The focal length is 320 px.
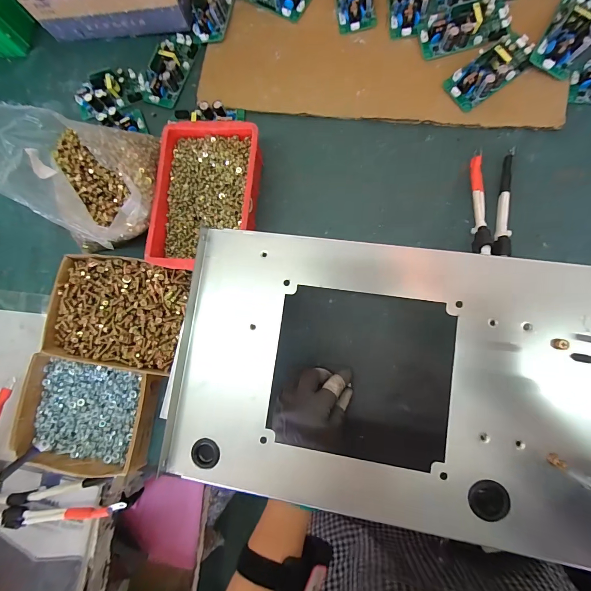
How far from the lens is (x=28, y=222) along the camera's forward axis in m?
0.50

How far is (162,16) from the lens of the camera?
0.48m

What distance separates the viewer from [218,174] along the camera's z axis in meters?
0.43

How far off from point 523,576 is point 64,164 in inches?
31.33

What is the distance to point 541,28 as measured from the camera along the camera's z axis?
1.388ft

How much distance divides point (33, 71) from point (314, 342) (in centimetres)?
64.9

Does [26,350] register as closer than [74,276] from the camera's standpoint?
No

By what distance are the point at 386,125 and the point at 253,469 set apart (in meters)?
0.47

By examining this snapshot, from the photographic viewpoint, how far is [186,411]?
0.29 m

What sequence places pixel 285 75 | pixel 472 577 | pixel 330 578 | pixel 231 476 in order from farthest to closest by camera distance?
pixel 285 75, pixel 330 578, pixel 472 577, pixel 231 476

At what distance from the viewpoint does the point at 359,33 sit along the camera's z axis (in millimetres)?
467

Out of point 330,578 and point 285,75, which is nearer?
point 330,578

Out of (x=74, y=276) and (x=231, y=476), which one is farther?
(x=74, y=276)

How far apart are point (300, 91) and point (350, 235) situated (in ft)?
0.76

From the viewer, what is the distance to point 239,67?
0.48 m

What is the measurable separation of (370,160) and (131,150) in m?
0.32

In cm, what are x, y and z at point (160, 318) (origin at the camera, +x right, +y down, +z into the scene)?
(-17.7, 3.0, 41.5)

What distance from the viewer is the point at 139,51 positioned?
1.757ft

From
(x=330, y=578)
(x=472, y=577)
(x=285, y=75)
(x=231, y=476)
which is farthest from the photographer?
(x=285, y=75)

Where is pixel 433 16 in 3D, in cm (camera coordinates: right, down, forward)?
(18.9, -38.2, 43.4)

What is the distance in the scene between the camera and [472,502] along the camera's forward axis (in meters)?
0.25

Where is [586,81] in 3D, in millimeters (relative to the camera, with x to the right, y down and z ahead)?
(377, -277, 409)

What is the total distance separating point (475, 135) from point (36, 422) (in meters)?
0.72
